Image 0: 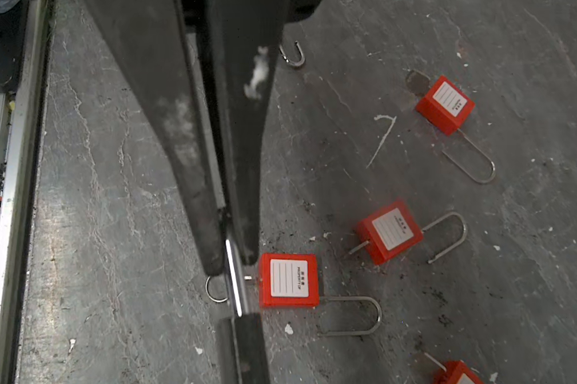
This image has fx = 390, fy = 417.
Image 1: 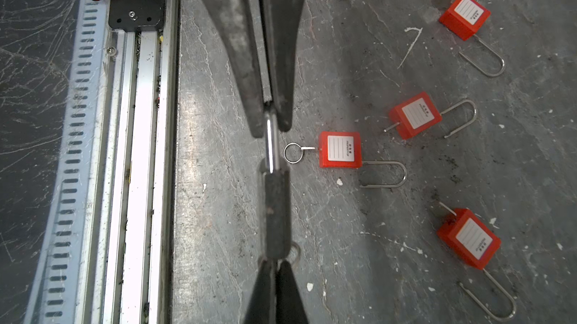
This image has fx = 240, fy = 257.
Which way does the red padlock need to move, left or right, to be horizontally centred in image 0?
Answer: left
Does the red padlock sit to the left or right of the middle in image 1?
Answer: right
